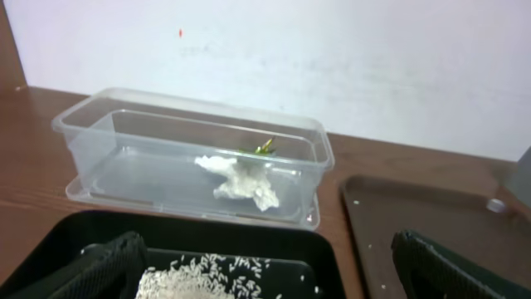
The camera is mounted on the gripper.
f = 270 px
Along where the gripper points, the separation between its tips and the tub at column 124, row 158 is 200 mm.
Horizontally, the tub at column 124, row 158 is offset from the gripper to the left.
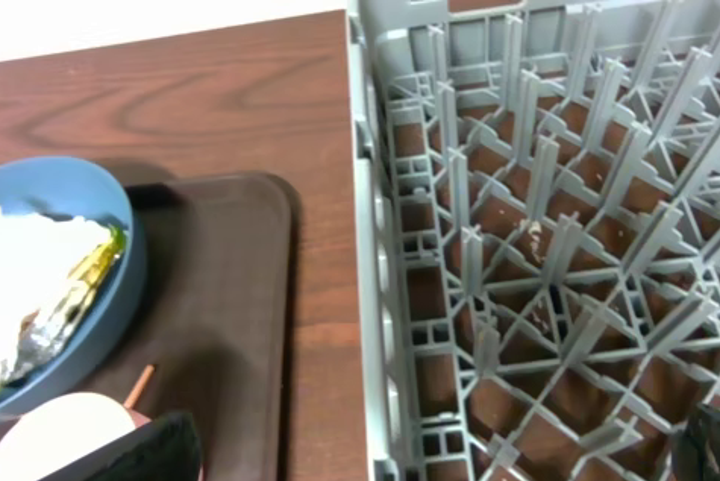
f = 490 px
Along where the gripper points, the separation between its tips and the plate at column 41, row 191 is 290 mm.
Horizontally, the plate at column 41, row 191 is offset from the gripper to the left.
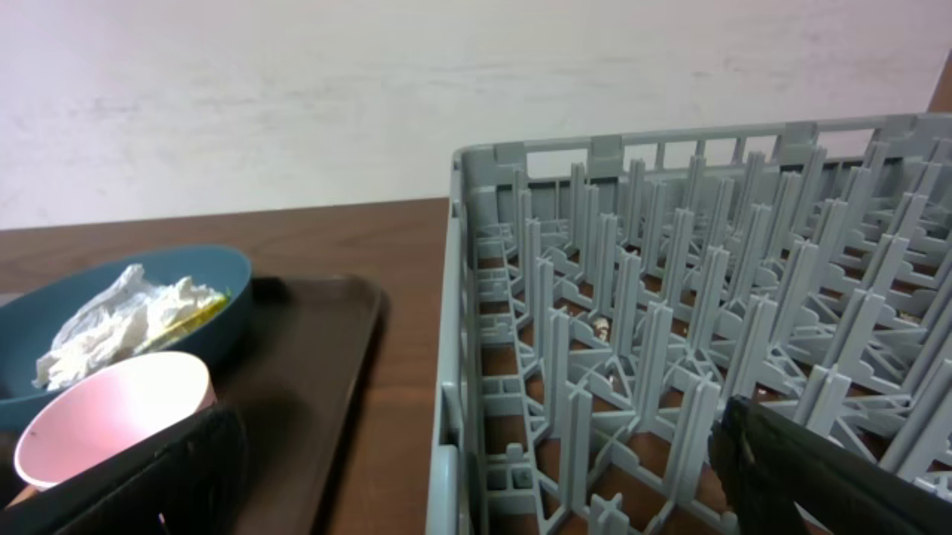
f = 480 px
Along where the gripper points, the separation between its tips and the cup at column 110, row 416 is 116 mm.
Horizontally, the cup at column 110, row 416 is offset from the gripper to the left.
